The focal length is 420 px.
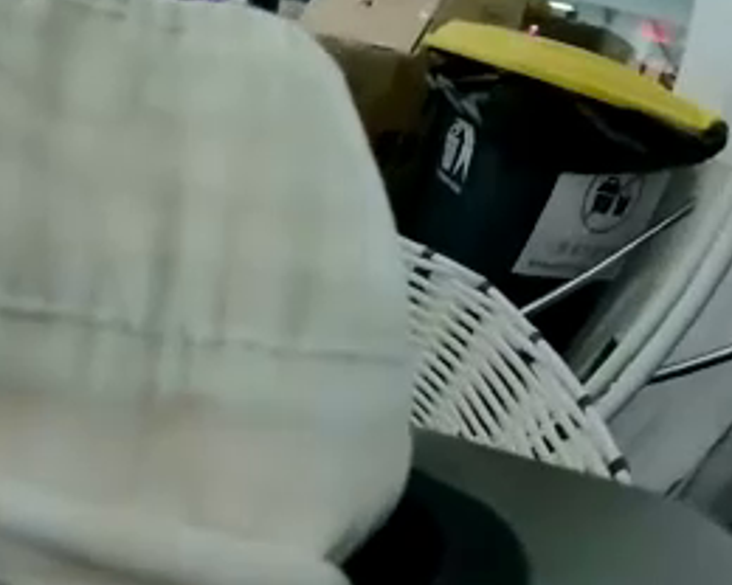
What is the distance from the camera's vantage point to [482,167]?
63.9 centimetres

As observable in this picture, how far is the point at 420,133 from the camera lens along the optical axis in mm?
781

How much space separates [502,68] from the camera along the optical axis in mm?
535

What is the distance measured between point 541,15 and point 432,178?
78.3 cm

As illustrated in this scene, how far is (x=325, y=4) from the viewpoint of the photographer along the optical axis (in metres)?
1.014

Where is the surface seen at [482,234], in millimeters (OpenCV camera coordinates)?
(171, -79, 657)

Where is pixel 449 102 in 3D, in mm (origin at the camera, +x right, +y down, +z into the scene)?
(146, -288, 668)

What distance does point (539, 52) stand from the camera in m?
0.507

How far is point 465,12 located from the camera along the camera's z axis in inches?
33.73

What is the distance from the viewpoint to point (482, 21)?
0.897 metres

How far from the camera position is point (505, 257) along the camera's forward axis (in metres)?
0.645

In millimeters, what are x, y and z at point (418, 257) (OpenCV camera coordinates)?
(34, -22, 292)

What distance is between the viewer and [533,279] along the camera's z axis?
0.667 m
